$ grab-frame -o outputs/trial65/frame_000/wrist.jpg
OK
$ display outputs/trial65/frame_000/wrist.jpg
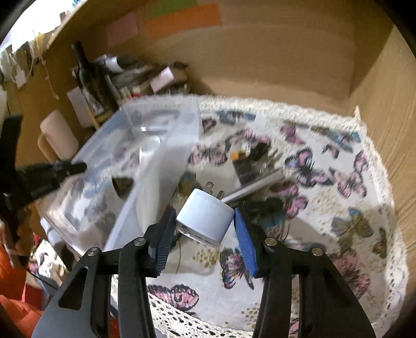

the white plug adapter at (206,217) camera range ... 105 mm
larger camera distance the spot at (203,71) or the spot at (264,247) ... The spot at (203,71)
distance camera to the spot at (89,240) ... 177 mm
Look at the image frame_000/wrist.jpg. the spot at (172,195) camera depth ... 209 mm
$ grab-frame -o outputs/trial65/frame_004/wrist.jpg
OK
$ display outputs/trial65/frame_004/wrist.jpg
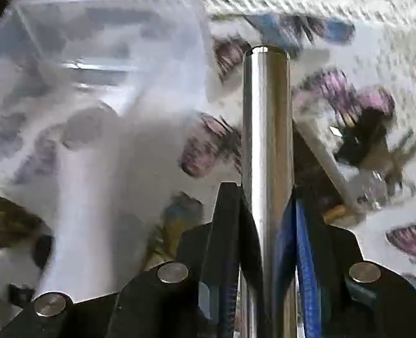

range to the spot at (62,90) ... 308 mm
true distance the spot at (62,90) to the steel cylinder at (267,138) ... 244 mm
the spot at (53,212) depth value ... 240 mm
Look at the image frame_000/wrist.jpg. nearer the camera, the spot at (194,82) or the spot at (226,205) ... The spot at (226,205)
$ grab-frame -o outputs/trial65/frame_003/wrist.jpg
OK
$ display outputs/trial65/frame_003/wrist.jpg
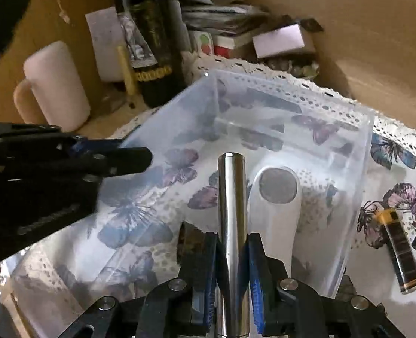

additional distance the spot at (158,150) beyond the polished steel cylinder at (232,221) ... 84 mm
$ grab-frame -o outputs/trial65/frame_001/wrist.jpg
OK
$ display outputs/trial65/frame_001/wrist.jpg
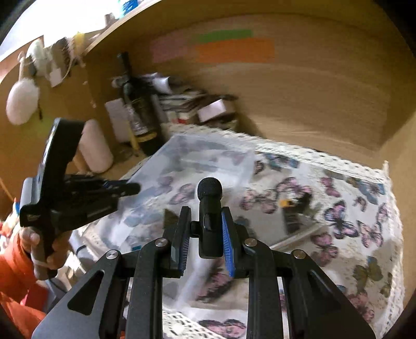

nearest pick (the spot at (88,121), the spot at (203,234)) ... The spot at (203,234)
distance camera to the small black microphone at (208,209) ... 121 mm
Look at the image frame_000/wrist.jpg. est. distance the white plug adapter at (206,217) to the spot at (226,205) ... 18 mm
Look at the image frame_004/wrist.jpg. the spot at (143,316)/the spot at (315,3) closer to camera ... The spot at (143,316)
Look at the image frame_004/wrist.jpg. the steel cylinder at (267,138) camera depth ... 114 mm
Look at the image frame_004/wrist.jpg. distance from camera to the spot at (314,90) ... 256 mm
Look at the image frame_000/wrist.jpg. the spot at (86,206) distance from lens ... 219 mm
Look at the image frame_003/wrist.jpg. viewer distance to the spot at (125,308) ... 68 mm
